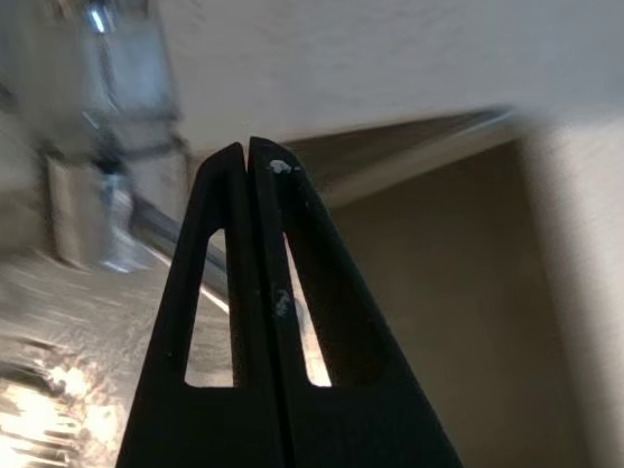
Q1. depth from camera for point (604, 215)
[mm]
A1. 434 millimeters

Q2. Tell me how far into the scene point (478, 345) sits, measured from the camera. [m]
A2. 0.426 meters

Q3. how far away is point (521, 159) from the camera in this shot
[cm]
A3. 39.9 centimeters

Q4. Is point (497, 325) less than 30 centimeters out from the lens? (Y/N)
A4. N

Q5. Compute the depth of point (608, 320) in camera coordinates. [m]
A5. 0.417 meters

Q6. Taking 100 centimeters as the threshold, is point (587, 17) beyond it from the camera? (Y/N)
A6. N

